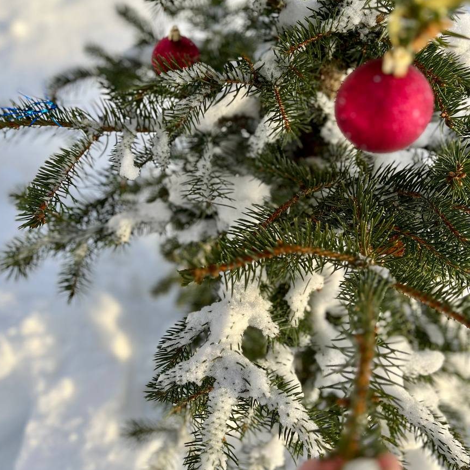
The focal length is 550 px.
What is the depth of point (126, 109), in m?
0.496
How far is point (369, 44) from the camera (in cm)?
48.0
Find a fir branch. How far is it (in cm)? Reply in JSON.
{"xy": [266, 255], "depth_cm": 37.6}
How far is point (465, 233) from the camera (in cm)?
44.2
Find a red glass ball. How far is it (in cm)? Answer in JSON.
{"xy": [383, 108], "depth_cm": 31.7}
